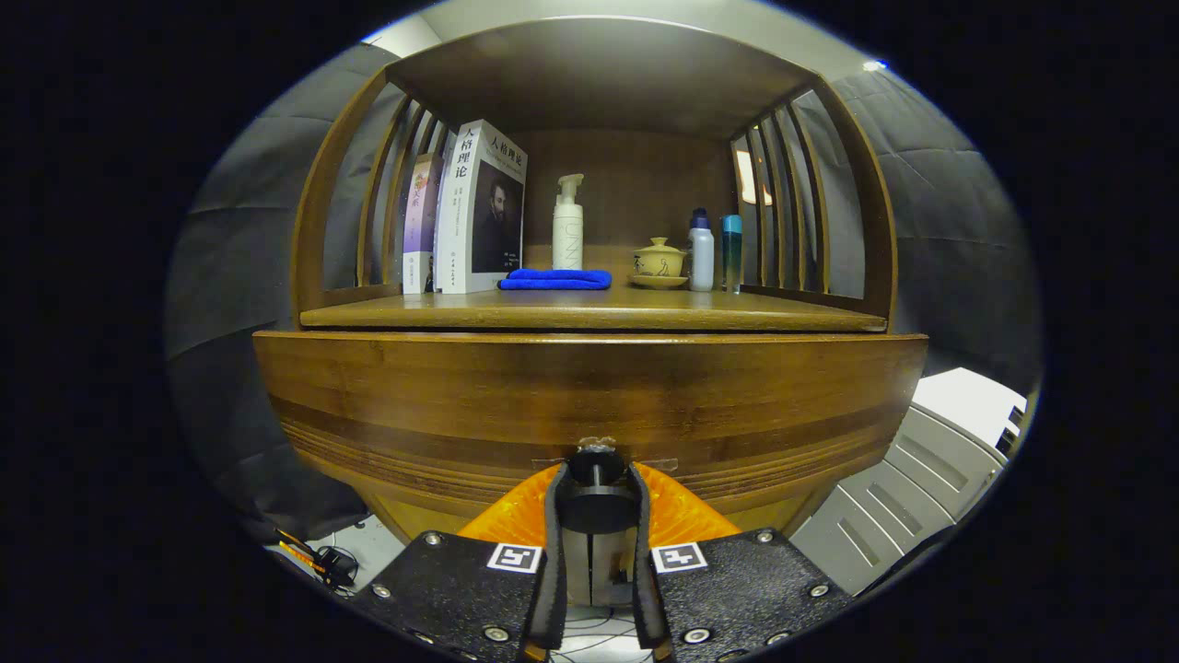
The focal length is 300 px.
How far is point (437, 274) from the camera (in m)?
0.333
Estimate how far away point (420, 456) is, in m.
0.160
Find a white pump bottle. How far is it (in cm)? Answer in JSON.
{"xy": [566, 213], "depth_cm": 38.9}
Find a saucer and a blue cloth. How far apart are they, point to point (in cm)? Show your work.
Saucer: pixel (657, 282), depth ≈ 40.1 cm
Blue cloth: pixel (526, 279), depth ≈ 37.0 cm
Offset in the image plane ≈ 17.3 cm
Depth offset = 40.1 - 37.0 = 3.1 cm
Distance = √(offset in the image plane² + depth offset²) = √(17.3² + 3.1²) = 17.6 cm
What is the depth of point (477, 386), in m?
0.150
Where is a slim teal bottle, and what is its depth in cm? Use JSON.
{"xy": [730, 238], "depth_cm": 41.2}
